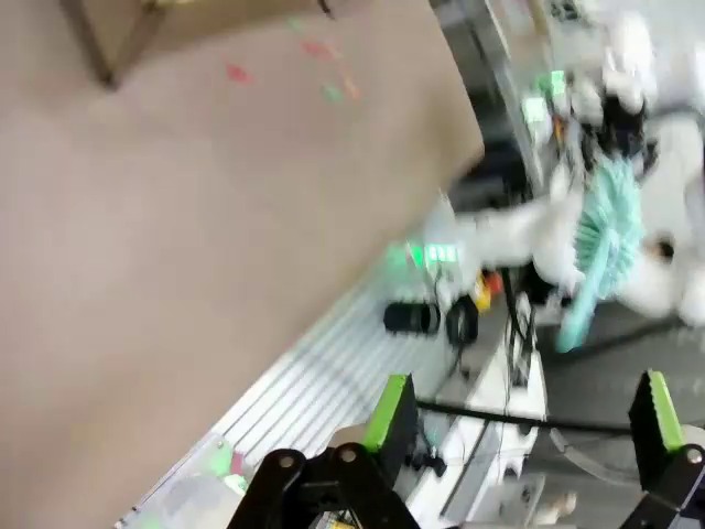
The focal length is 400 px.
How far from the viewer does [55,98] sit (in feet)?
0.950

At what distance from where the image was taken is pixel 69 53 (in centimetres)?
29.5
